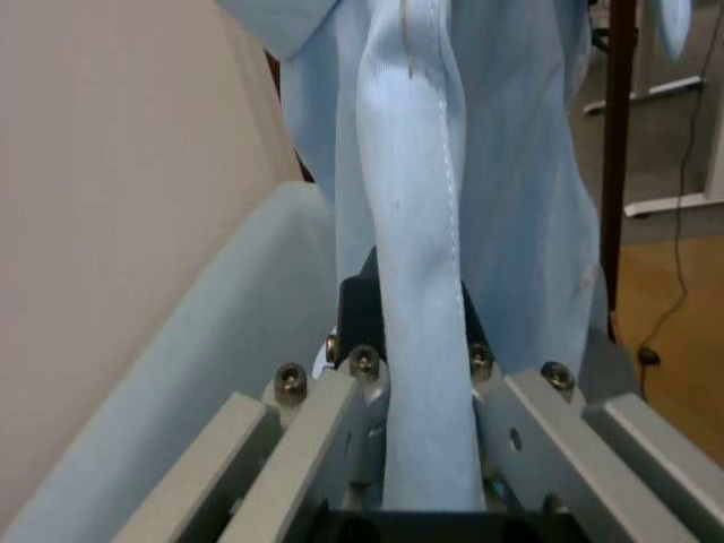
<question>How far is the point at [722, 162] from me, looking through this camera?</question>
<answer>~54.4 in</answer>
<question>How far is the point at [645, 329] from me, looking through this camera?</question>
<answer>~46.7 in</answer>
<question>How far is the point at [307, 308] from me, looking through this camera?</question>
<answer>~31.2 in</answer>
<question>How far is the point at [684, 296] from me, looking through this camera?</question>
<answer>~47.2 in</answer>
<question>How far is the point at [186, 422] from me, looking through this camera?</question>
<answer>~20.1 in</answer>
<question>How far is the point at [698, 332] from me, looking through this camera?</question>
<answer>~43.9 in</answer>
